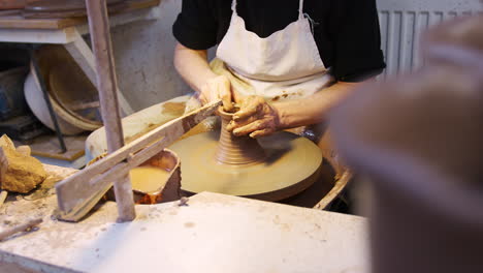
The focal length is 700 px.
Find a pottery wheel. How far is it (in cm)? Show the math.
Location: (255, 176)
Edges: (181, 164), (319, 168)
Apparent size = √((319 − 181)² + (168 − 164)²) = 138 px
Actual size ≈ 36.1 cm
Depth = focal length × actual size ÷ apparent size = 700 × 36.1 ÷ 138 = 183.1 cm
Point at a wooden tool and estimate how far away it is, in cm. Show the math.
Location: (120, 164)
Edges: (58, 212), (219, 100)
Apparent size = √((219 − 58)² + (212 − 100)²) = 196 px
Actual size ≈ 35.5 cm
Depth = focal length × actual size ÷ apparent size = 700 × 35.5 ÷ 196 = 126.8 cm
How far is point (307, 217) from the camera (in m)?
1.327
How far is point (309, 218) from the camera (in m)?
1.324
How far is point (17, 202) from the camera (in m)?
1.434
